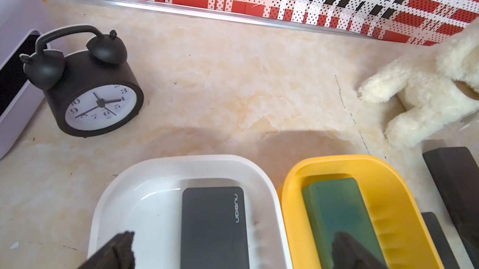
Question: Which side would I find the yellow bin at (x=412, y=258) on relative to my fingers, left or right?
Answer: right

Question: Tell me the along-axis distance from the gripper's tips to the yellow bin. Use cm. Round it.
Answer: 10

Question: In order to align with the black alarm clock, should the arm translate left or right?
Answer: left

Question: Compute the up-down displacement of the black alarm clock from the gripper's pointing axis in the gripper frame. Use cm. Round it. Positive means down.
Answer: -2

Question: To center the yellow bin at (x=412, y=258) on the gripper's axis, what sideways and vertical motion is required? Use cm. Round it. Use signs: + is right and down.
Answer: 20, 16

